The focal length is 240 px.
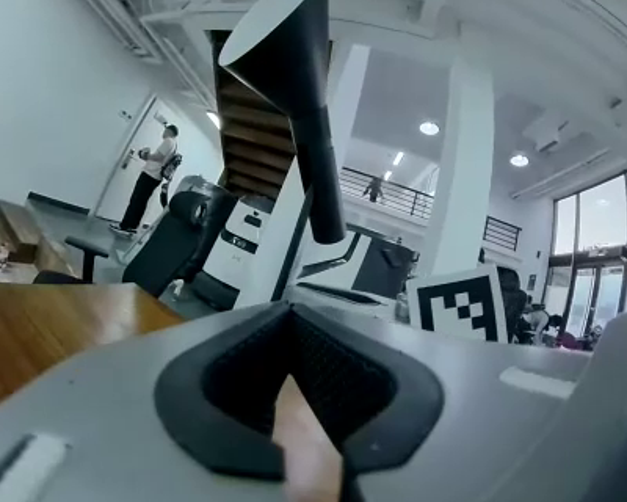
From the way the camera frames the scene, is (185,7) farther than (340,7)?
Yes

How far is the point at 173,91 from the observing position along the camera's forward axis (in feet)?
9.649

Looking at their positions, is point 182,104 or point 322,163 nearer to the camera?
point 322,163

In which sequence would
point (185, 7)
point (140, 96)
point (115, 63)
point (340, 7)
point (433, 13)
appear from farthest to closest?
point (140, 96)
point (115, 63)
point (185, 7)
point (340, 7)
point (433, 13)

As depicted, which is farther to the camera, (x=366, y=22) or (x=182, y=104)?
(x=182, y=104)

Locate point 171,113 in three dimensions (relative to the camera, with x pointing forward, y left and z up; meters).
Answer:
(3.146, 2.443, 2.257)

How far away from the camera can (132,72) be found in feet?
6.865

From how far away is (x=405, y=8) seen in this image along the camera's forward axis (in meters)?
1.139

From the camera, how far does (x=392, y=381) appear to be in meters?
0.083

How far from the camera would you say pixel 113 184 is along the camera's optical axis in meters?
2.715

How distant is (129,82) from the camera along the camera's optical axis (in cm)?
214.0

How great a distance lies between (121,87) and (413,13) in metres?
3.585

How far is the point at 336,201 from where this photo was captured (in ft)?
0.904

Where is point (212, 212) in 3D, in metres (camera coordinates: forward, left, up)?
(2.322, 1.058, 0.373)

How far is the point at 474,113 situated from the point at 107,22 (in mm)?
3807

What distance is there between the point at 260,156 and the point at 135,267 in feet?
7.683

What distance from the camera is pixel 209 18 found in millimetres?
1355

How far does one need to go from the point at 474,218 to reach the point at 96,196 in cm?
419.7

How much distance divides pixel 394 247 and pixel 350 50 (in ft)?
4.981

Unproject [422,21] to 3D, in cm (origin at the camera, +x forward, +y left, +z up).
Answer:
(108.1, -82.2, 151.3)

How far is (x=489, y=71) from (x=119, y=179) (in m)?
4.498

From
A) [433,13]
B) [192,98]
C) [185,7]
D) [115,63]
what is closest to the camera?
[433,13]

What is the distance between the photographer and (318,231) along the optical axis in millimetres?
295
